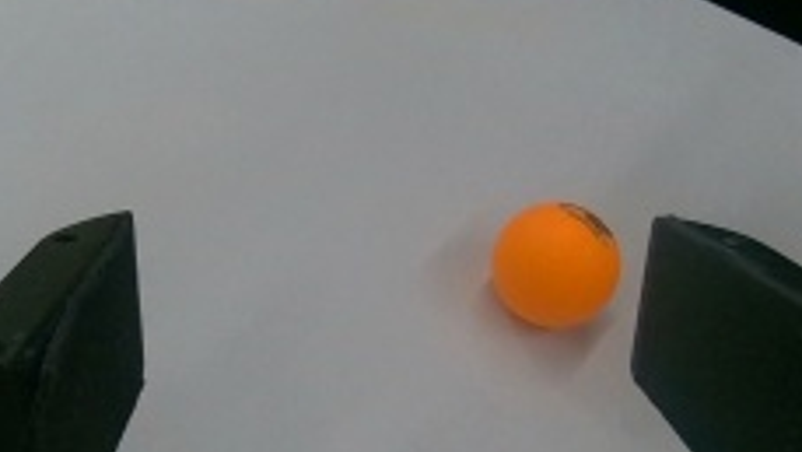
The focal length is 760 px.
Width across the loose ball, please.
3.9cm
What depth does the camera see the loose ball at?
22.9cm
